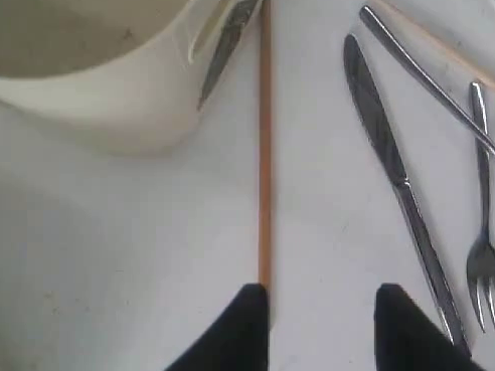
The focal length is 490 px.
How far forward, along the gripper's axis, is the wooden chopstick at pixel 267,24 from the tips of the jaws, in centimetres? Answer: approx. 23.3 cm
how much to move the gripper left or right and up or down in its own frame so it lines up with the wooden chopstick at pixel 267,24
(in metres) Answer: left 0.033 m; up 0.058 m
